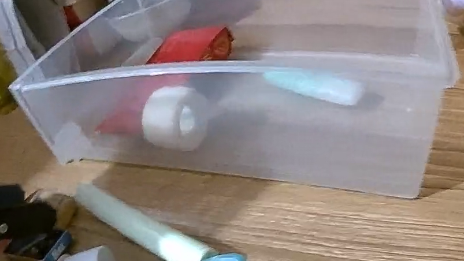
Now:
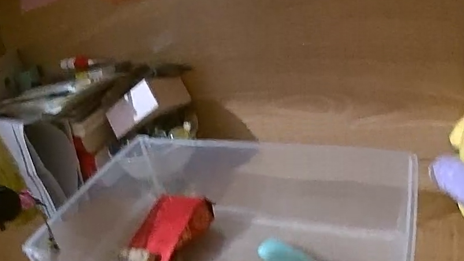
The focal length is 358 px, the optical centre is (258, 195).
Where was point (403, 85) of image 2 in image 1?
out of view
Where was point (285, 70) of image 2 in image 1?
out of view
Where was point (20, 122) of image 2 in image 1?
out of view
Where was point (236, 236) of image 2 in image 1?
hidden
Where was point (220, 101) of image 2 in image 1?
out of view
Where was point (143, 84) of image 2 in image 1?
out of view
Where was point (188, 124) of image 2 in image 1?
out of view
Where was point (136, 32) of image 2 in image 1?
out of view
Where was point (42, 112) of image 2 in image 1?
out of view
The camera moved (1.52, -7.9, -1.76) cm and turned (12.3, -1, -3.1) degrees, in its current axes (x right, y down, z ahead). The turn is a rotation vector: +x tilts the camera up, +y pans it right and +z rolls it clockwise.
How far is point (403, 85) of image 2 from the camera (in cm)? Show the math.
Match in image 1: out of view, so can't triangulate
Estimated depth ~ 32.6 cm
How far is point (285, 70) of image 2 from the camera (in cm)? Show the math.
Match in image 1: out of view, so can't triangulate
Estimated depth ~ 36.1 cm
